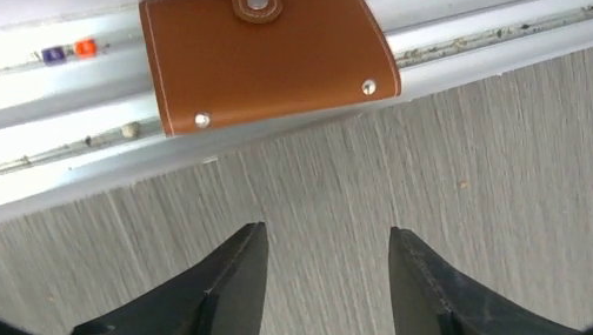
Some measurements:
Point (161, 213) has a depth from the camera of 22.4 centimetres.
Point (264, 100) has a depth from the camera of 21.6 centimetres.
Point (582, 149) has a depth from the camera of 28.2 centimetres.
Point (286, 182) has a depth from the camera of 23.7 centimetres.
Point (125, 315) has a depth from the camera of 8.5 centimetres.
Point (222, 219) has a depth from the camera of 23.2 centimetres.
